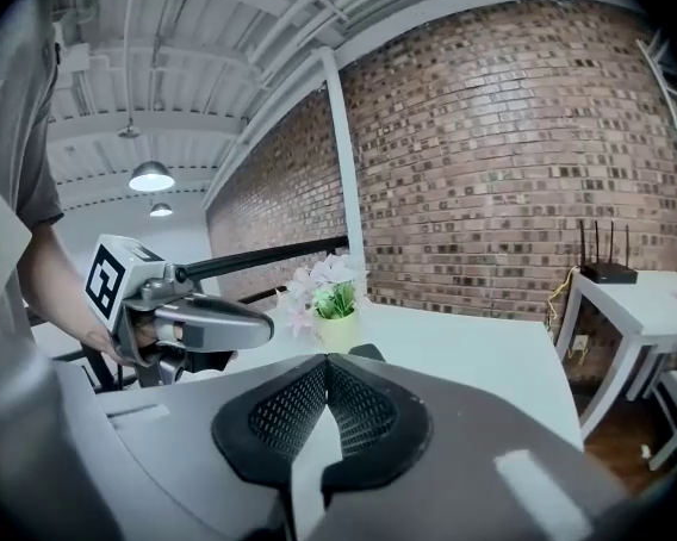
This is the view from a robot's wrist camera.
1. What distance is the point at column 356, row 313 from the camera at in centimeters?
The depth is 38 cm.
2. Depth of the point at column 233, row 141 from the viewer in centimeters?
Its depth is about 249 cm.
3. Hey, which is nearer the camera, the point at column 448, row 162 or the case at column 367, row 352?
It looks like the case at column 367, row 352 is nearer.
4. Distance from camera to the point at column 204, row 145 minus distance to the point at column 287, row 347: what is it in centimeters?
196 cm more distance.
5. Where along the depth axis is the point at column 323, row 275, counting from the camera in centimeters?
That's 32 cm.
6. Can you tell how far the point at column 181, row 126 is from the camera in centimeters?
It's about 144 cm away.
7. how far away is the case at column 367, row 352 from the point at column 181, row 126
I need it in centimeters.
Just about 310 cm.
